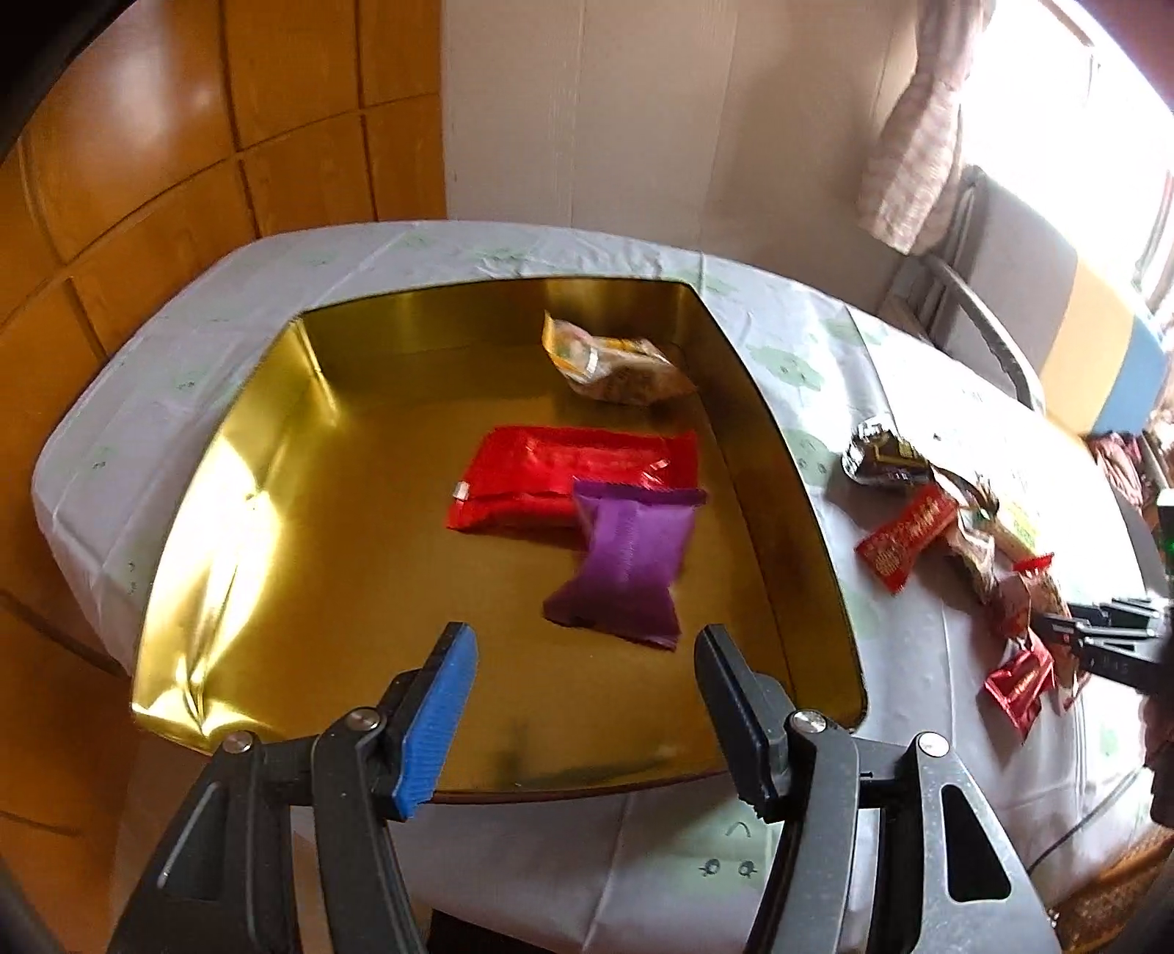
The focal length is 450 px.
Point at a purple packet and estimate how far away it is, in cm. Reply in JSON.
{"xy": [637, 531], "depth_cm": 17.7}
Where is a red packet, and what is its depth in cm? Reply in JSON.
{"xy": [890, 551], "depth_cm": 20.6}
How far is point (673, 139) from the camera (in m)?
0.886
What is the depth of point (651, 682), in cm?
17.0
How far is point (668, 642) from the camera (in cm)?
17.8
